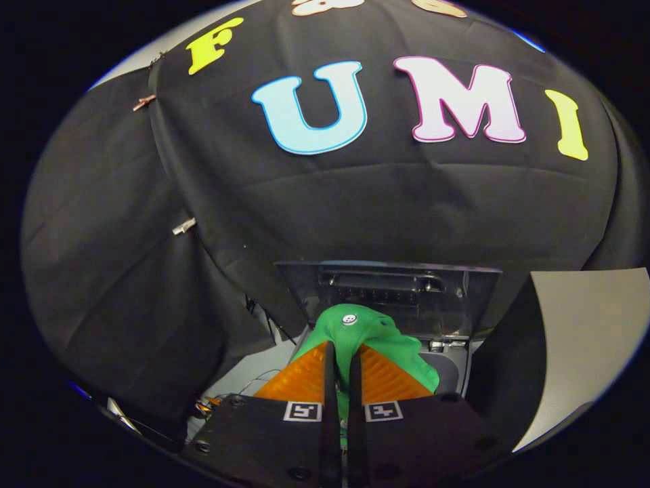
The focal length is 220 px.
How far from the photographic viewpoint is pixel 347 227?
733mm

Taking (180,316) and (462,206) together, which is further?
(180,316)

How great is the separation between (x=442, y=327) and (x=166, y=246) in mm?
1007

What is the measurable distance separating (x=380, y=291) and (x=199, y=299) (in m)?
0.94

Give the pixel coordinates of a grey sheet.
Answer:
(583, 339)

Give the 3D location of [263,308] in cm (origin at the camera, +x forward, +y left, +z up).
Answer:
(116.8, 35.5, -40.6)

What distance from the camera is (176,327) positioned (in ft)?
2.65

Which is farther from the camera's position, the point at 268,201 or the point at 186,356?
the point at 186,356

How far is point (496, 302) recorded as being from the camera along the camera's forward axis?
738mm

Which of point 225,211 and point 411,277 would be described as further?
point 225,211

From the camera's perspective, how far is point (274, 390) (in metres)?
0.08

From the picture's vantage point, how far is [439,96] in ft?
1.29

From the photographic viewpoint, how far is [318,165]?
24.71 inches

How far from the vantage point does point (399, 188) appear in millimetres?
601

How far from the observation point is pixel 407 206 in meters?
0.63

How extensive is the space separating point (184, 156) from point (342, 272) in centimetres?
84.1

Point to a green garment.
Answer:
(367, 335)

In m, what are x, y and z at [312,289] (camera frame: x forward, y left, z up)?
(0.391, 0.023, -0.092)

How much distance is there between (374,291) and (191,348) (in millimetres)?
1091
